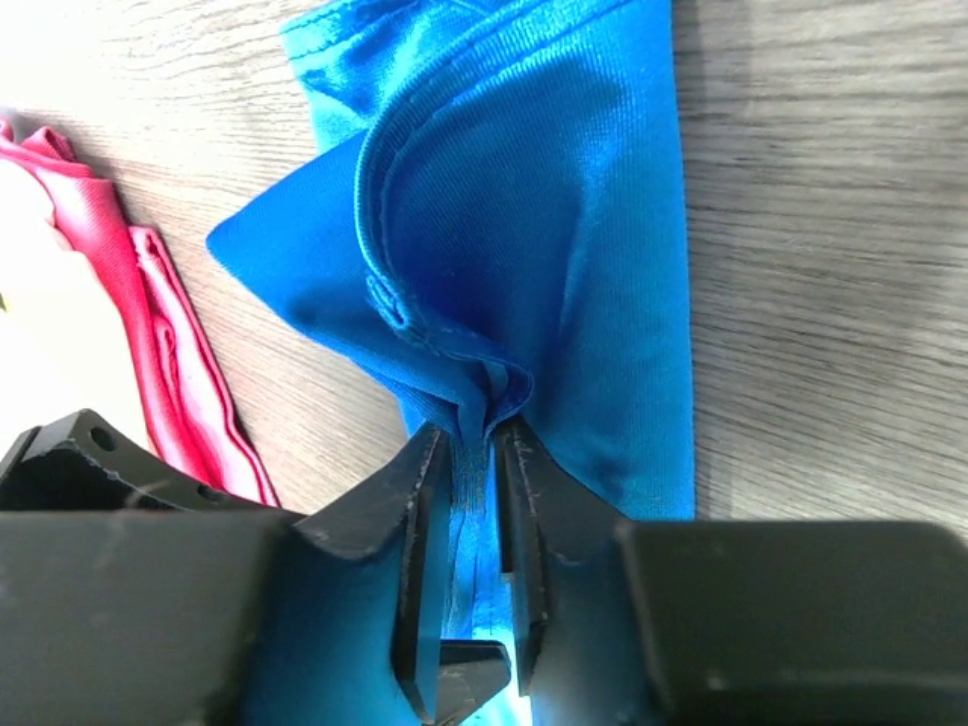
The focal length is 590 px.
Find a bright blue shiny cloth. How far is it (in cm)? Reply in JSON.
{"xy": [478, 241], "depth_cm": 11.9}
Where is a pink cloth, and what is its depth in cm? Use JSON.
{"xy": [189, 409], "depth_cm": 32.3}
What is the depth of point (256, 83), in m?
0.170
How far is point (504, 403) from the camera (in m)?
0.132
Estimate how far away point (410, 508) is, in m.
0.088
